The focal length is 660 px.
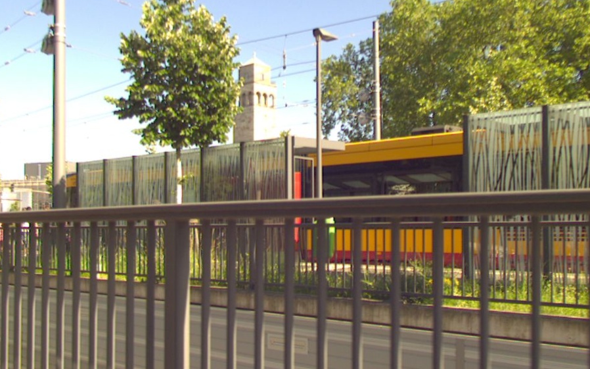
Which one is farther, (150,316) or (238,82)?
(238,82)

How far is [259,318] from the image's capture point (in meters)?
9.42

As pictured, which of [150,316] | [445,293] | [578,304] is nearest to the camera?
[578,304]

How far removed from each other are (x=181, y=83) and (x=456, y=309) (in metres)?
7.29

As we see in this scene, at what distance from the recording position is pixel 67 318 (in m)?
12.5

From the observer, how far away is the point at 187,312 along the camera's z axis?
1030cm

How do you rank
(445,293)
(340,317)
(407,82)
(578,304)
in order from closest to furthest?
(578,304) < (445,293) < (340,317) < (407,82)

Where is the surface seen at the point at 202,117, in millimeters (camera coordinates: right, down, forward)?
(-1759, -1234, 12414)

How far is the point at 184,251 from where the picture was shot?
12282 mm

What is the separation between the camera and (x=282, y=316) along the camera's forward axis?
9.13 meters

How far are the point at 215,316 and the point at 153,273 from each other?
1.98 m

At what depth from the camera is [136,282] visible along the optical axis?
469 inches

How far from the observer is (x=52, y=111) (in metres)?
16.1

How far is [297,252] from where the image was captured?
12827 mm

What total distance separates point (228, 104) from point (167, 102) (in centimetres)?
140

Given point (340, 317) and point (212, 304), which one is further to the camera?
point (212, 304)

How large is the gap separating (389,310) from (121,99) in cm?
736

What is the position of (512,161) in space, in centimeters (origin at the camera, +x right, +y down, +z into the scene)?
(318, -32, 984)

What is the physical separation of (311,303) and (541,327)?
305cm

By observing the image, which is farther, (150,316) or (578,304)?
(150,316)

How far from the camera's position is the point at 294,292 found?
9.99 meters

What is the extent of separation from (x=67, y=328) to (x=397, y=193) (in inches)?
478

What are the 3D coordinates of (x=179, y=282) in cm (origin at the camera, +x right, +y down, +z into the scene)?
(-204, 168, 1136)
